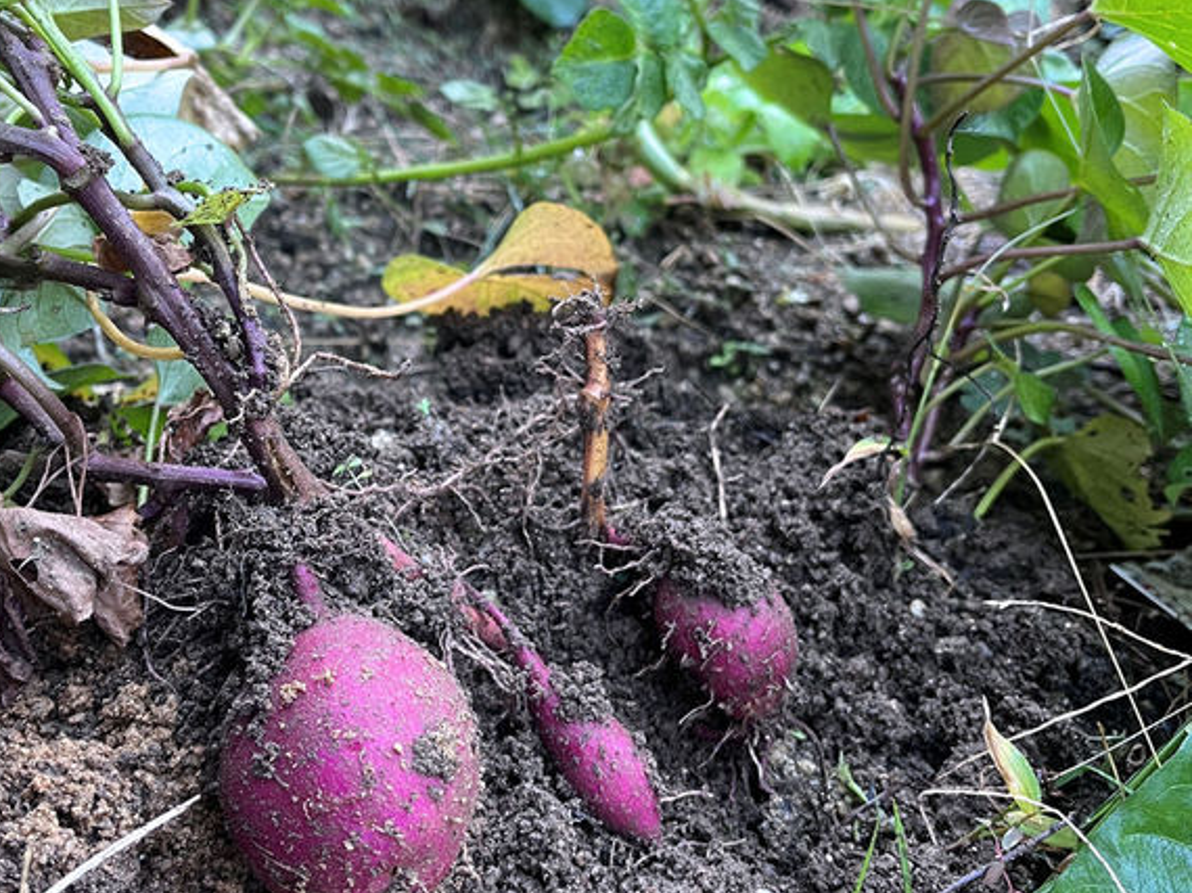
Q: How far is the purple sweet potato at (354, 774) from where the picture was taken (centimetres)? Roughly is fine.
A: Roughly 58 cm.
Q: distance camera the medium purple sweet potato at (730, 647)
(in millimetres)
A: Estimated at 654 mm.
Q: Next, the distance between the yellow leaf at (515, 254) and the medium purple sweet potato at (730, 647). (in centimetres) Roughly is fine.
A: Around 20 cm.
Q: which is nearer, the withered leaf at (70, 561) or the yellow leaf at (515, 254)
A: Closer: the withered leaf
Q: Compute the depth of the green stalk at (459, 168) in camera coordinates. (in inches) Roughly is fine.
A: The camera is 37 in from the green stalk at (459, 168).
